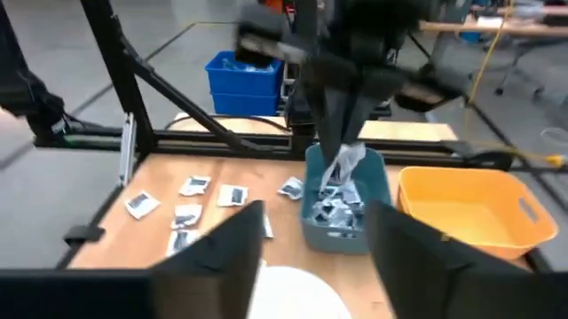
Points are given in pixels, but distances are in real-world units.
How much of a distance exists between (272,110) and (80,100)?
162.7cm

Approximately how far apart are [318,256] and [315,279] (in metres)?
0.254

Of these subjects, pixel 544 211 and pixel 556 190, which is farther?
pixel 556 190

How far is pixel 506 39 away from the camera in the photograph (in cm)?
273.1

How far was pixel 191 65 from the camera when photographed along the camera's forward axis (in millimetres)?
3010

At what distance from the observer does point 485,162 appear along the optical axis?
1.990 feet

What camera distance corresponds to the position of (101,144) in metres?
0.670

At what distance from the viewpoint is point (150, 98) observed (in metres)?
2.071

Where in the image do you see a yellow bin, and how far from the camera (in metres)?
(476,208), 0.534 metres

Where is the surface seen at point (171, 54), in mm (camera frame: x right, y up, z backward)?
(-1289, 1213, -3258)

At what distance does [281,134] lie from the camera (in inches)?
29.05

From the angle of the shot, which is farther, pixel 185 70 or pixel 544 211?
pixel 185 70

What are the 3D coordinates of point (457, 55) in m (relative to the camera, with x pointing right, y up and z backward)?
(1.801, 1.106, -2.985)

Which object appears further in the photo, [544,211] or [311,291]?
[544,211]

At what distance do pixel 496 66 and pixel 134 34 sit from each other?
424.1cm

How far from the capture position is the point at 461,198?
21.08 inches

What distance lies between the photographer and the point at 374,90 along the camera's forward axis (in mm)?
216

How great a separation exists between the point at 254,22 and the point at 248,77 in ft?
5.991
